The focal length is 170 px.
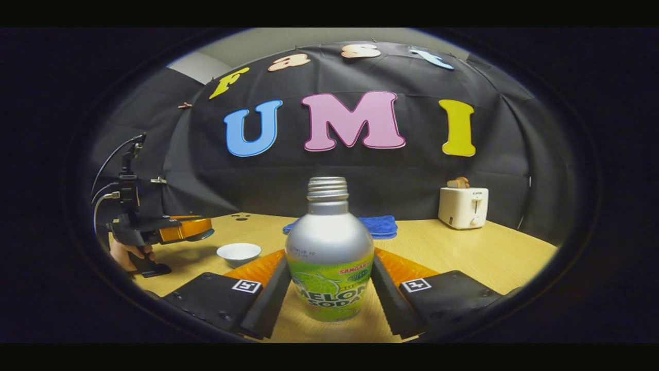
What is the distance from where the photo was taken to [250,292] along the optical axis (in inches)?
2.39

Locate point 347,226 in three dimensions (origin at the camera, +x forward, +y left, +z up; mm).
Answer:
(93, -10, -24)

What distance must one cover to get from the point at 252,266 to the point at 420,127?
0.608 meters

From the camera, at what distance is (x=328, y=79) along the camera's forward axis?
50.6cm

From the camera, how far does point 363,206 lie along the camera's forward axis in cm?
56.2

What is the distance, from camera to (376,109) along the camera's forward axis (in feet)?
1.605

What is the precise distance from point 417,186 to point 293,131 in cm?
50.0

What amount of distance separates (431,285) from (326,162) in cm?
53.0

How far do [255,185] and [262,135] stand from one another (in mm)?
228

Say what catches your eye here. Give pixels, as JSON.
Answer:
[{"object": "teacup", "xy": [238, 252]}]

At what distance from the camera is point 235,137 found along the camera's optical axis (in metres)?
0.559

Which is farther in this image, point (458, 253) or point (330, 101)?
point (330, 101)

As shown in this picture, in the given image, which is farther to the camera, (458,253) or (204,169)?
(204,169)

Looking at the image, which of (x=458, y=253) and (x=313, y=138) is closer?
(x=458, y=253)

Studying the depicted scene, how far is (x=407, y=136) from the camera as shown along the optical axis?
0.485 m

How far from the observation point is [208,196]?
1.924 ft

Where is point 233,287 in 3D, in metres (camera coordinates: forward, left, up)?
(0.061, 0.052, -0.059)

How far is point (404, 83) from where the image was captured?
0.452 m
